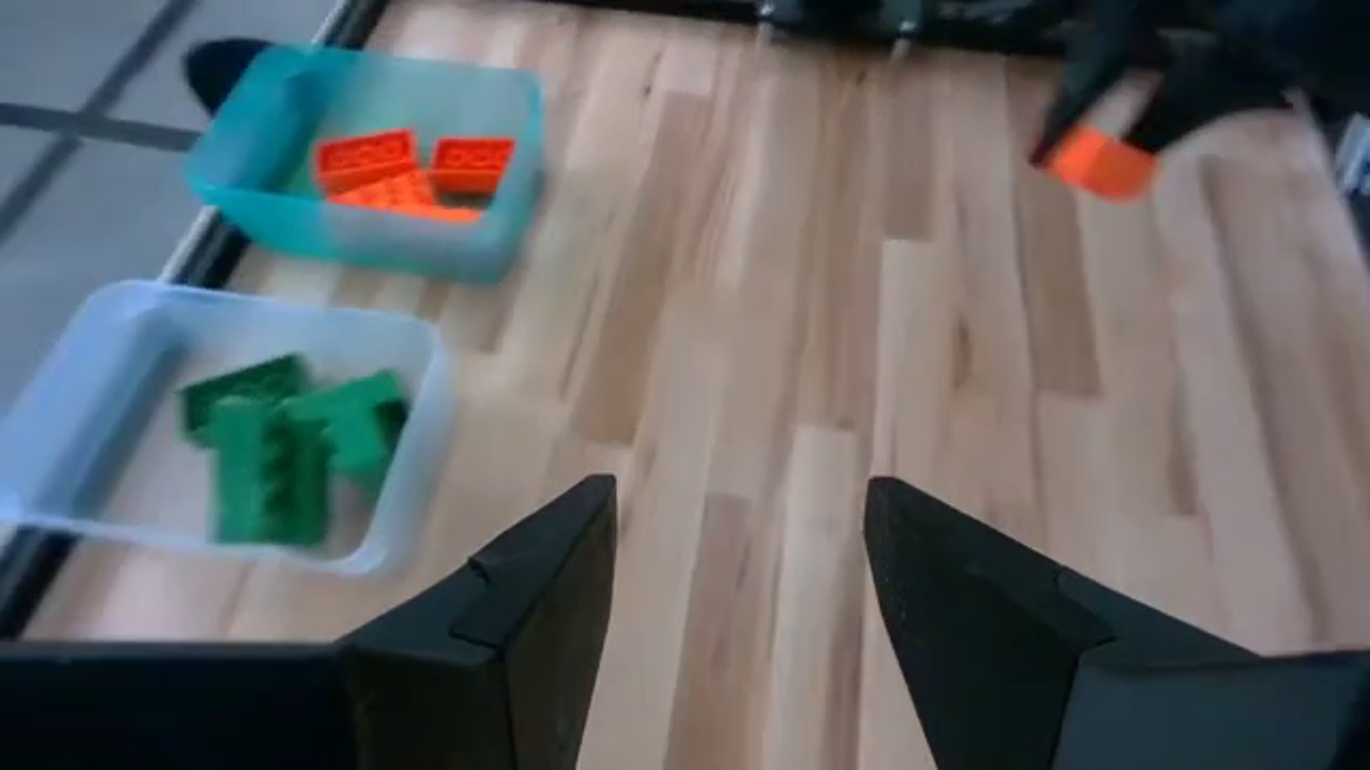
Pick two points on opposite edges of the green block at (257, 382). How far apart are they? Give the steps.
Real span ≈ 6.8 cm
Endpoints: (182, 424), (301, 358)
Span in pixels = √((301 - 182)² + (424 - 358)²) = 136 px
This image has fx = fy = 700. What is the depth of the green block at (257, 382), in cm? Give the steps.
Depth = focal length × real span / span in pixels = 700 × 6.8 / 136 = 35.0 cm
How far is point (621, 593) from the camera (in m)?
0.347
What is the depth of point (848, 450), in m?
0.383
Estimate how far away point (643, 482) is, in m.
0.374
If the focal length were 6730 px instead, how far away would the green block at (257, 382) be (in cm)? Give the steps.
Depth = focal length × real span / span in pixels = 6730 × 6.8 / 136 = 336.5 cm
